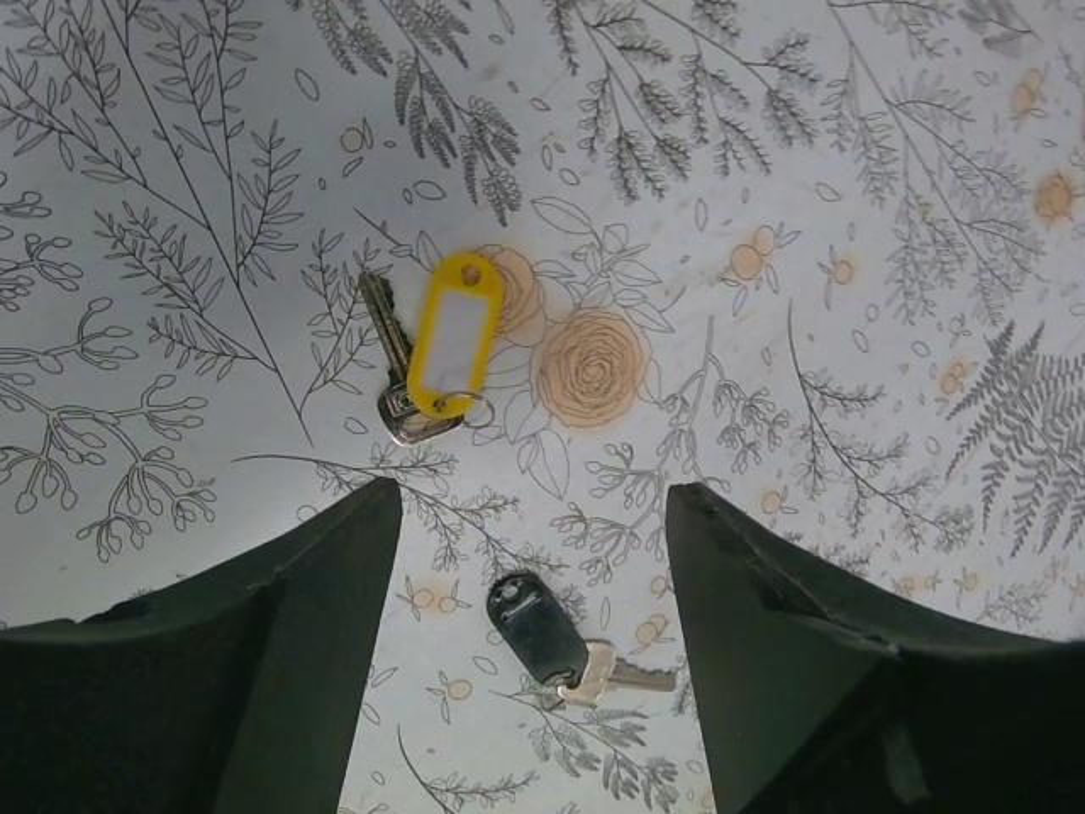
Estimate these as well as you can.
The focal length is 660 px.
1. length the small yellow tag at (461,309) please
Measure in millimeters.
48 mm
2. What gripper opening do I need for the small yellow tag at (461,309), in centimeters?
2.1 cm
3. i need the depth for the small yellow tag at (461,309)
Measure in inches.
7.6 in
